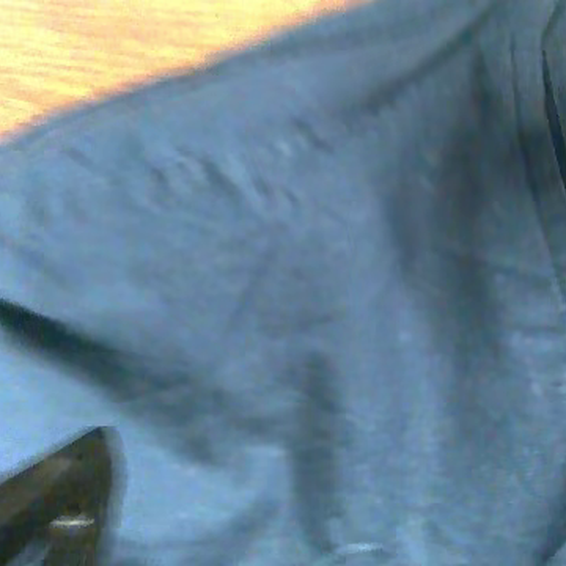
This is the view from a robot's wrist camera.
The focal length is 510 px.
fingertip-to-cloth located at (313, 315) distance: 4.6 inches
